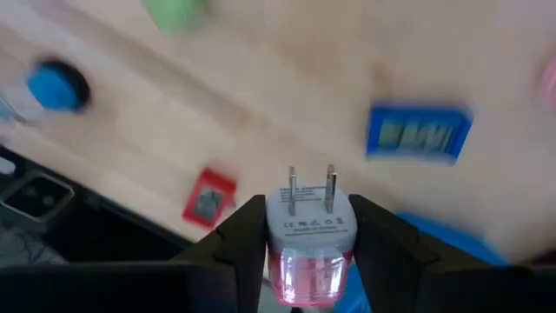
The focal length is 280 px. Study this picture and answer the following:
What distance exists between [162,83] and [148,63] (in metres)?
0.017

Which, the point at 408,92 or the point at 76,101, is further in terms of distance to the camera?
the point at 76,101

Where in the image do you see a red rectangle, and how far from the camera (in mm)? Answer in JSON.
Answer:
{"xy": [208, 197], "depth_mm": 271}

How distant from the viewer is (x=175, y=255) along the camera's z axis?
34.2 centimetres

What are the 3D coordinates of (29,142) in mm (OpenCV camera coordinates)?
(-252, -15, 281)

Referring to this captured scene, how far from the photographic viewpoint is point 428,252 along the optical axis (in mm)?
63

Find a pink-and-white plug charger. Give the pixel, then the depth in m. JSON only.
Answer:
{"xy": [309, 239], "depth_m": 0.082}

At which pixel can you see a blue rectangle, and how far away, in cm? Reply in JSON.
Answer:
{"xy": [420, 131], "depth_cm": 19.9}

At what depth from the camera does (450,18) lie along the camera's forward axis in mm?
164

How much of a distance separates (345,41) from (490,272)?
0.166 meters

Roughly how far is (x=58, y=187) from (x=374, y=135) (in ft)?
1.057

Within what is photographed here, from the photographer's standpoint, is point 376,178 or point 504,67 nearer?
point 504,67

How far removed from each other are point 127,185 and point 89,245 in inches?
3.70

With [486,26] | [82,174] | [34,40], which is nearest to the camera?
[486,26]

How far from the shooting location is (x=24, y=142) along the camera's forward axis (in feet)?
0.924

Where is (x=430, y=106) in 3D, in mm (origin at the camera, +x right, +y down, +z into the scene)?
(105, -35, 195)

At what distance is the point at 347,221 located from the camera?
0.088 m

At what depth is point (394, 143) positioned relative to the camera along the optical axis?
0.208m

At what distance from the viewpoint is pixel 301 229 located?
8.5 centimetres

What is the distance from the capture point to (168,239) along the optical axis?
33.4 centimetres
